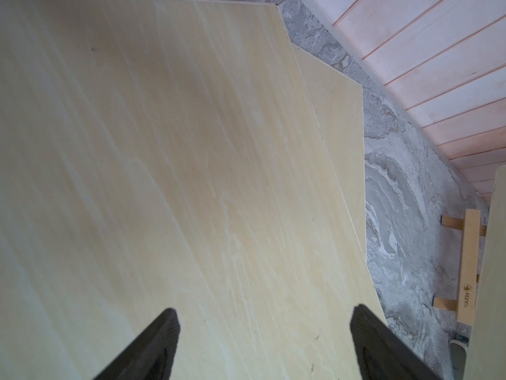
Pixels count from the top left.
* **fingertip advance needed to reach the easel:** 0.175 meters
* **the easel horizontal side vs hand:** right
